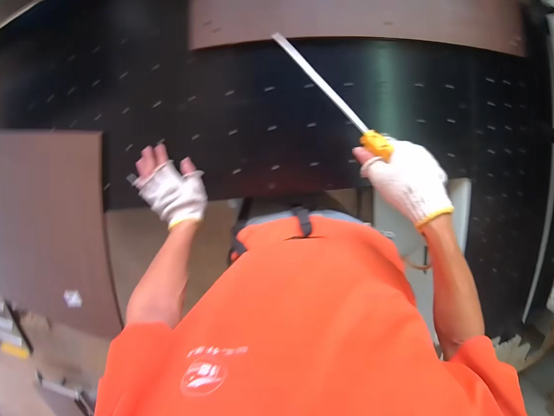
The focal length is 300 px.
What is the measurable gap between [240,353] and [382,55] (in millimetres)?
587

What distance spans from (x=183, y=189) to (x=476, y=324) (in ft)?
1.88

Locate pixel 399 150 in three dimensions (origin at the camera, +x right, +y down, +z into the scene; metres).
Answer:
(0.162, -0.076, 0.375)

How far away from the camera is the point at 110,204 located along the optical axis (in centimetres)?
64.8

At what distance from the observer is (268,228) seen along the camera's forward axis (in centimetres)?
56.6

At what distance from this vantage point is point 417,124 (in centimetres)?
58.3

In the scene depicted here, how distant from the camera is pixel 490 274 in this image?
68.0 cm

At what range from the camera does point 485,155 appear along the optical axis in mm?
595

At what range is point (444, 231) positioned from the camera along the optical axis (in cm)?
34.4

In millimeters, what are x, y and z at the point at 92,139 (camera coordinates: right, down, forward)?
(-423, -147, 579)

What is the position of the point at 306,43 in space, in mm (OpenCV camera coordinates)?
(51, -329, 540)

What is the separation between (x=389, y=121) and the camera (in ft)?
1.92

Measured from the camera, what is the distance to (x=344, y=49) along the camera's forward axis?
21.42 inches

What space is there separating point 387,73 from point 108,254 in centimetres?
75.9

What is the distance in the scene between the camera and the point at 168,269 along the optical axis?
47.0cm
